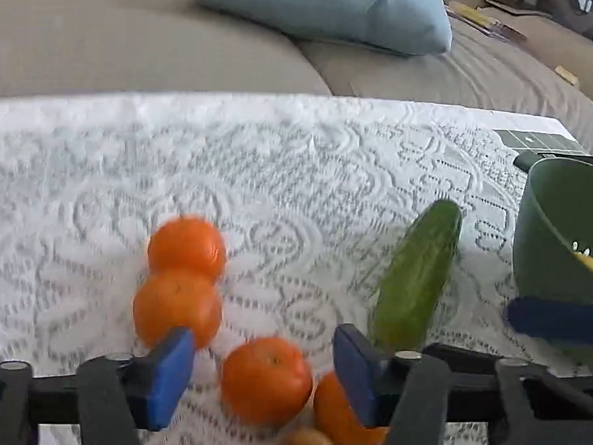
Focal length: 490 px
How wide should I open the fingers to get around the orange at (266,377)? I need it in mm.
43 mm
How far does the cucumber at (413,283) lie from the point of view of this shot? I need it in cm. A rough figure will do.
28 cm
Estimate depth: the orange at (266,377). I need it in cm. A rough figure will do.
21 cm
